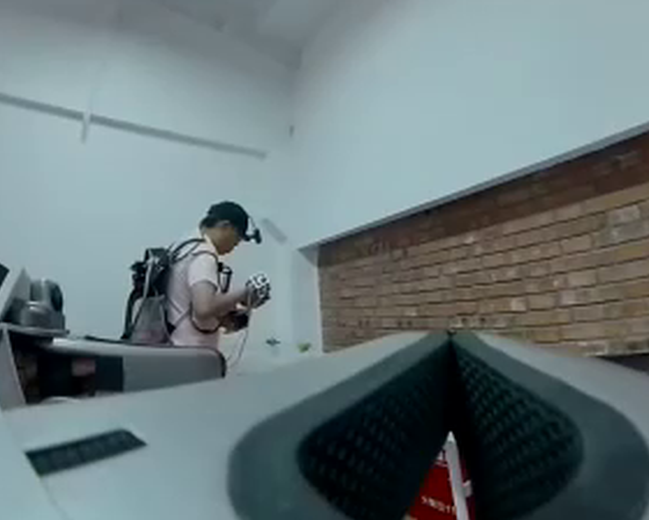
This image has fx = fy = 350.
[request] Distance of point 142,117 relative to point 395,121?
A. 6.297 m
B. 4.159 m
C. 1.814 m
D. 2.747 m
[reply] C. 1.814 m
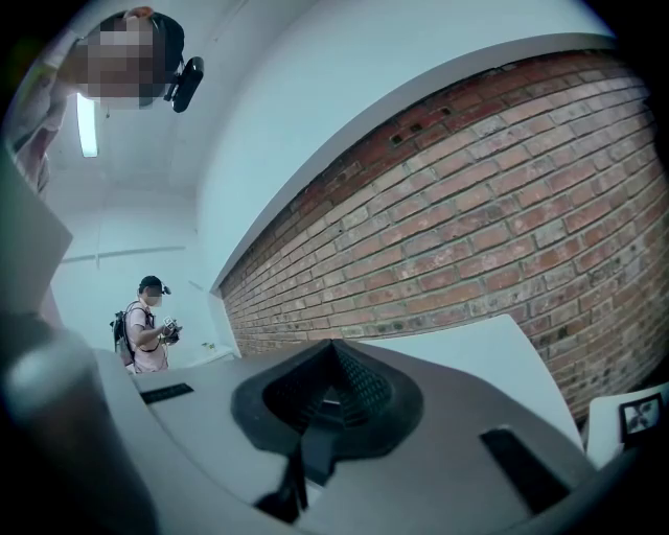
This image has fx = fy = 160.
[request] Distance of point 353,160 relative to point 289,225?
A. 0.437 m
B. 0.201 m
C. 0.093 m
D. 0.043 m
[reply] A. 0.437 m
